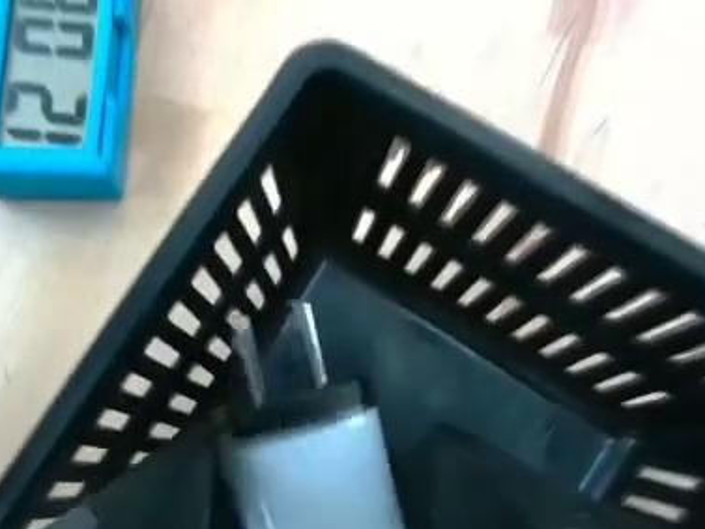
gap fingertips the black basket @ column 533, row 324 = 2.2 inches
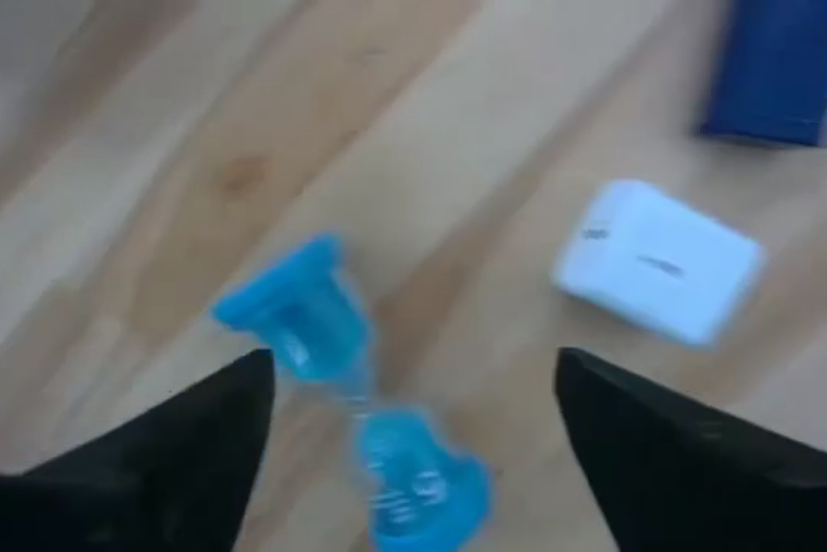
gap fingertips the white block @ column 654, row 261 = 3.4 inches
